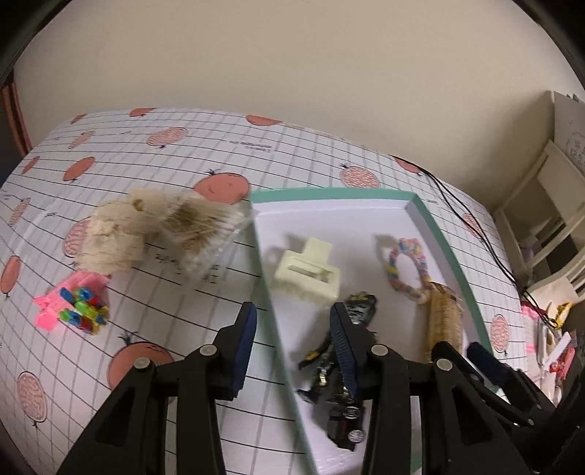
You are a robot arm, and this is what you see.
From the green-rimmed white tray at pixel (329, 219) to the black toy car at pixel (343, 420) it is 20 centimeters.
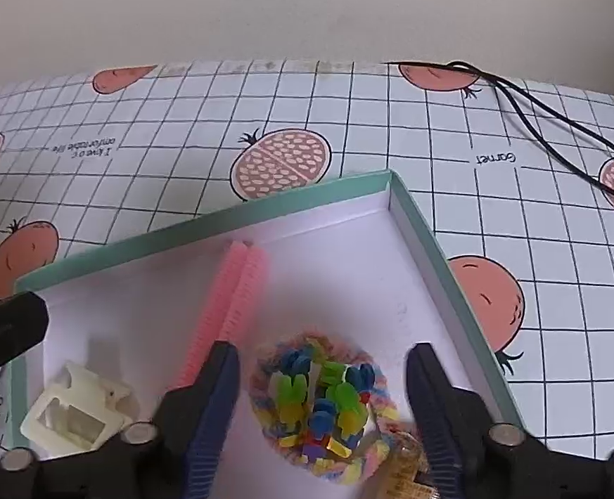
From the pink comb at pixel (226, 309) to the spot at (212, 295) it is 1 centimeter.
